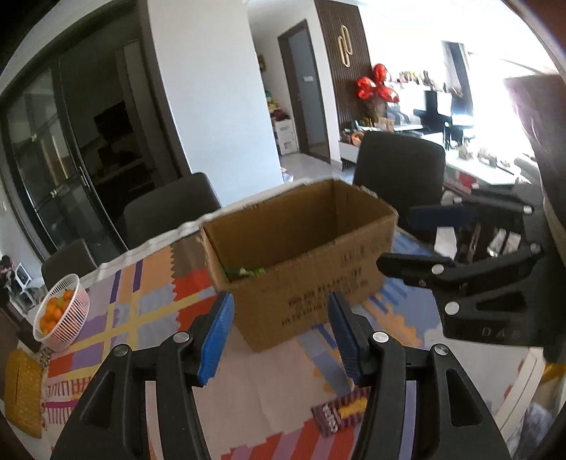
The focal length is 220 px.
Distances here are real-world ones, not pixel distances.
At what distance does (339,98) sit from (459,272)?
272.2 centimetres

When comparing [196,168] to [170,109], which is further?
[196,168]

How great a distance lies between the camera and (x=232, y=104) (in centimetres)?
115.5

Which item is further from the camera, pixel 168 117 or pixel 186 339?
pixel 168 117

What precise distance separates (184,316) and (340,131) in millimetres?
2648

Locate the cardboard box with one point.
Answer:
[301,262]

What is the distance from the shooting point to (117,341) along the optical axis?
0.328 m

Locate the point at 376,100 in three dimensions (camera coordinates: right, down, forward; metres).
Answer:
(1.195, -1.740, 2.091)

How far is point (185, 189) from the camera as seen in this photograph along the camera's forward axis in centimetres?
73.6

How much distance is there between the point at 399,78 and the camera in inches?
81.80

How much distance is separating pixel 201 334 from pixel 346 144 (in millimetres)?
2596

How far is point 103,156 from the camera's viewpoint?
244.3cm

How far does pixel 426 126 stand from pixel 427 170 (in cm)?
342.8

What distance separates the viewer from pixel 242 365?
0.917 feet

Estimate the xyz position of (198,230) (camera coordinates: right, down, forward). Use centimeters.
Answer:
(-24.1, -3.1, 61.3)

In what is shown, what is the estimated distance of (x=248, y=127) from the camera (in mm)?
1278

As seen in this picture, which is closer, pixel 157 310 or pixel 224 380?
pixel 224 380

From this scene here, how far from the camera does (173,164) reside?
1.293m
